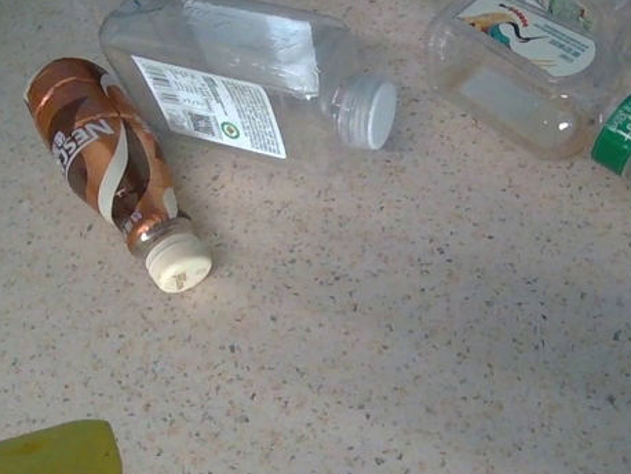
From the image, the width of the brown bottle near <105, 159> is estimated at 51 mm.
